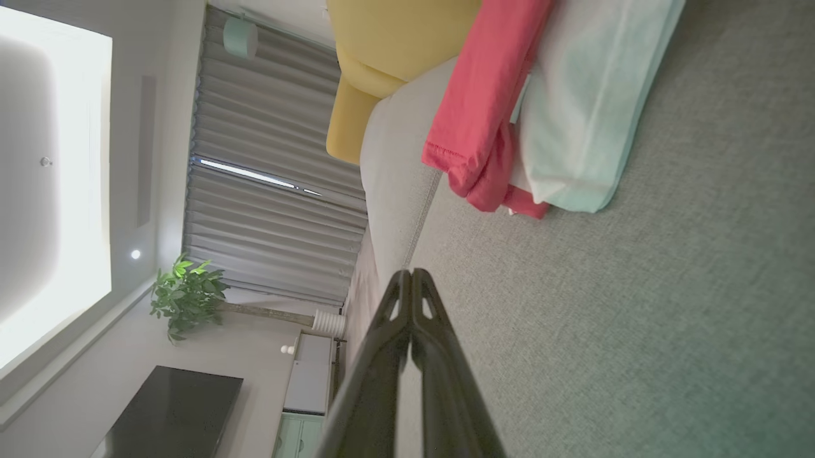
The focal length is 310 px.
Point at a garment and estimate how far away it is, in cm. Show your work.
Location: (541, 108)
Opposite edges: (532, 72), (641, 112)
Size in pixels = √((641 - 532)² + (112 - 72)²) = 116 px
Real size ≈ 5.6 cm
Distance = focal length · real size / size in pixels = 310 · 5.6 / 116 = 15.0 cm
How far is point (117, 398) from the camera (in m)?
2.298
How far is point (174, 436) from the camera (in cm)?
211.3
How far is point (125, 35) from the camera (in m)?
2.337
